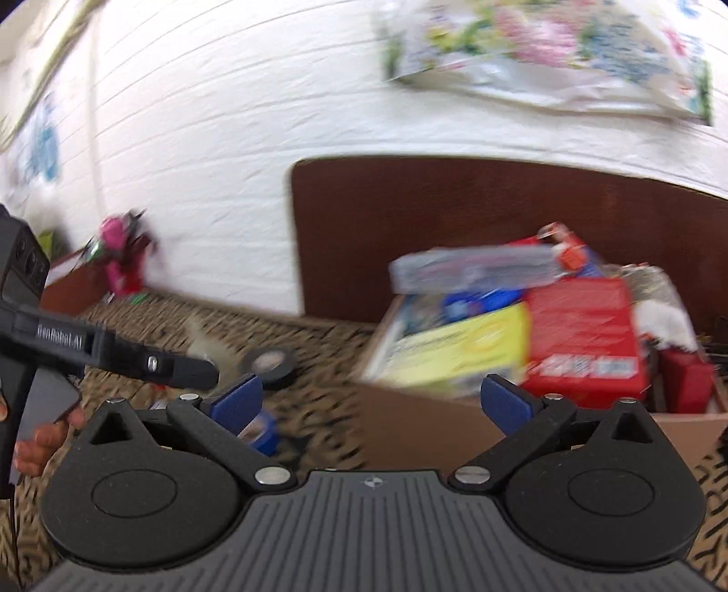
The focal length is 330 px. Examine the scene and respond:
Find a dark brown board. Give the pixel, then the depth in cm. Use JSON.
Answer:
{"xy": [455, 228], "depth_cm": 43.5}

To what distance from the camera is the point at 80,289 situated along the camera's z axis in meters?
0.591

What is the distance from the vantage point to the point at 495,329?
0.776ft

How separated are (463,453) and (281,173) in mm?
468

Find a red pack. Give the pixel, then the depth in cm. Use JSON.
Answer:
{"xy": [587, 337], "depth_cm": 21.8}

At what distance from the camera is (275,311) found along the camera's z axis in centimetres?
61.9

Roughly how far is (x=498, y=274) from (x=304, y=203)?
0.324 metres

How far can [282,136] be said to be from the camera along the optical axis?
18.87 inches

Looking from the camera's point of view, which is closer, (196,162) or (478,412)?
(478,412)

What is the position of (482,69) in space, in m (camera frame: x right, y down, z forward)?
(0.134, -0.277, 0.338)

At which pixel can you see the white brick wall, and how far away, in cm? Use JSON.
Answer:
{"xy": [205, 160], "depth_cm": 54.0}

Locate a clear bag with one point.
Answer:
(473, 269)

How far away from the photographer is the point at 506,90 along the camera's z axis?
0.348m

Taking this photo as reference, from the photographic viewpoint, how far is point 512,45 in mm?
301

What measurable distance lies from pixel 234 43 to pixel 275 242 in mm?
371

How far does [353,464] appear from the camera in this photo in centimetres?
29.0

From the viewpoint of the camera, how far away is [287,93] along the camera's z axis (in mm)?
446

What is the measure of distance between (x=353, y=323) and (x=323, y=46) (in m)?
0.437

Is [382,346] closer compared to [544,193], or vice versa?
[382,346]

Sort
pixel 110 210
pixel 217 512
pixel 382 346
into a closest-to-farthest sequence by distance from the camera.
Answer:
pixel 217 512, pixel 382 346, pixel 110 210

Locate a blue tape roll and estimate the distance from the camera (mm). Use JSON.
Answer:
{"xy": [262, 431], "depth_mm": 308}

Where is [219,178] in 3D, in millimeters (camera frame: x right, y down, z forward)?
(-278, -210, 546)
